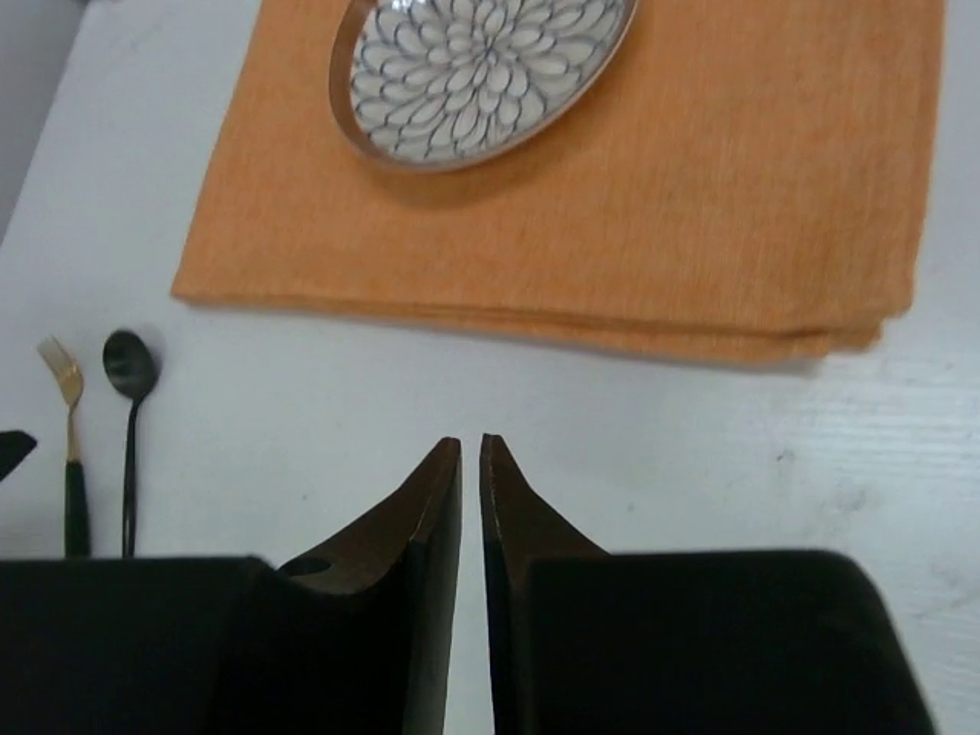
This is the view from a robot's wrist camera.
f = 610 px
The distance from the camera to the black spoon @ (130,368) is 43.5 cm.
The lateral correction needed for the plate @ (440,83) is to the left.
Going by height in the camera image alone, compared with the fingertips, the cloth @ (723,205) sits higher.
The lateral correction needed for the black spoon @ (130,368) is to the left.
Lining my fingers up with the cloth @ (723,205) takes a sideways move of 11.7 cm to the right.
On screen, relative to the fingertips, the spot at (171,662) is lower.
